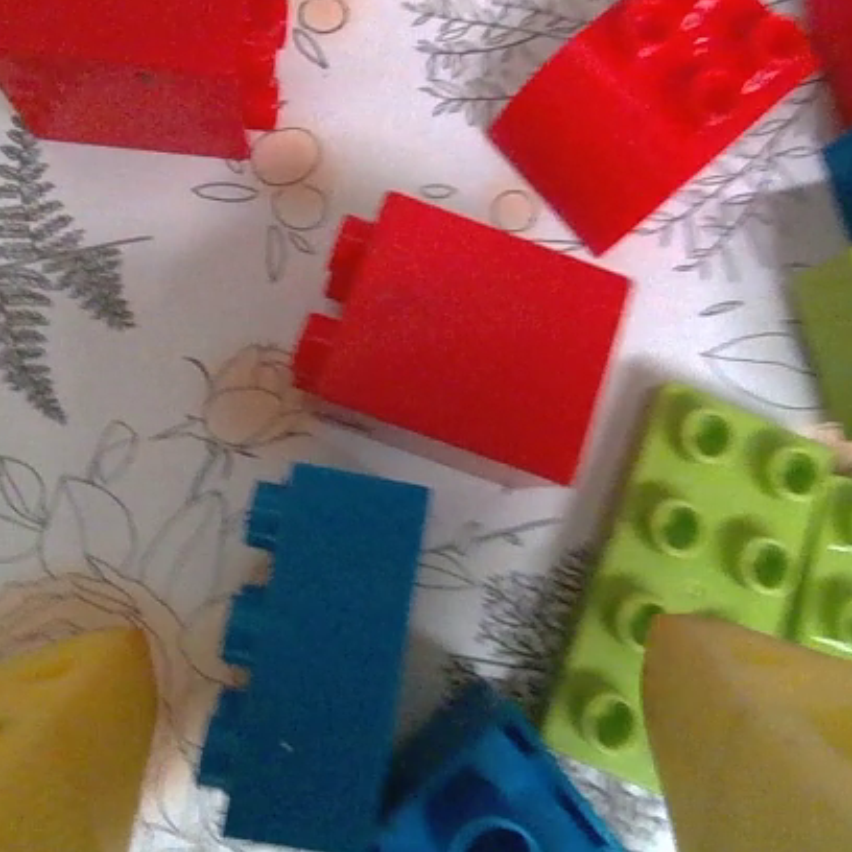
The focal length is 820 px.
<question>If a cursor that belongs on the blue lego at (299, 744) sat on the blue brick at (481, 796) instead, which way would it be off, left or right?
A) left
B) right</question>
<answer>B</answer>
<question>If a sheet were pulled sideways across the picture so it covered the blue brick at (481, 796) before the blue lego at (299, 744), which side would it come from, left or right?
A) right
B) left</question>
<answer>A</answer>
